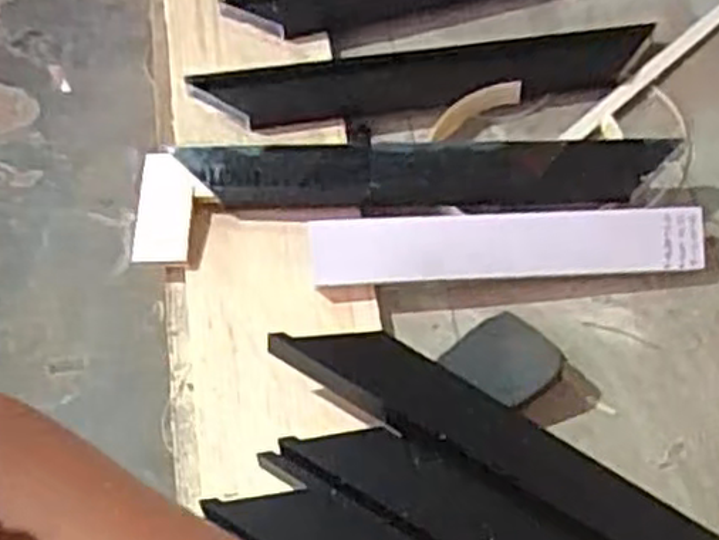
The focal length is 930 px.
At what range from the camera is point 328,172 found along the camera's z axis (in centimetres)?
69.5

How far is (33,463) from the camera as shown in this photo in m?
0.317

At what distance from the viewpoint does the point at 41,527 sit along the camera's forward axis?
296 millimetres

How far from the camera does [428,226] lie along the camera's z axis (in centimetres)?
65.9

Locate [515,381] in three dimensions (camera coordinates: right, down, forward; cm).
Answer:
(10.2, 7.3, 60.0)

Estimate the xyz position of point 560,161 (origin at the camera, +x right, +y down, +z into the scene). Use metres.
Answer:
(0.147, -0.077, 0.688)

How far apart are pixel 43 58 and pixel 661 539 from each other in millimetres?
1855

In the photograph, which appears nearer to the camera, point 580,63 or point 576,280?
point 576,280

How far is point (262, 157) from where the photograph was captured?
27.64 inches

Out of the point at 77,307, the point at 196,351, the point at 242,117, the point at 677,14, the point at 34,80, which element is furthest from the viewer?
the point at 34,80

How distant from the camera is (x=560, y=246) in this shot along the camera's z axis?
658 millimetres

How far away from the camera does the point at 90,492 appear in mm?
309

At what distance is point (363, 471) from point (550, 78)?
15.39 inches

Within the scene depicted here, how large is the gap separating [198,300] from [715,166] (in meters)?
0.409

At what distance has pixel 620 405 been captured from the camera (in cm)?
60.9

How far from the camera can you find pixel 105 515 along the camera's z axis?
0.300 metres

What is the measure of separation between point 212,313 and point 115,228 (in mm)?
1159

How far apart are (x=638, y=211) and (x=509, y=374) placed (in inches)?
6.29

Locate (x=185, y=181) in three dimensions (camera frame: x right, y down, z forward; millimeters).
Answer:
(-123, -61, 699)

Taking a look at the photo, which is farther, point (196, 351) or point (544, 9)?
point (544, 9)

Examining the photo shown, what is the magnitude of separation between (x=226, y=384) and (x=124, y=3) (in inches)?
64.97

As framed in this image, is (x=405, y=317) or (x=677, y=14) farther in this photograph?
(x=677, y=14)

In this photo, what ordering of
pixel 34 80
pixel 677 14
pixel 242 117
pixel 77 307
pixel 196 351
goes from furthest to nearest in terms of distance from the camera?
pixel 34 80
pixel 77 307
pixel 677 14
pixel 242 117
pixel 196 351
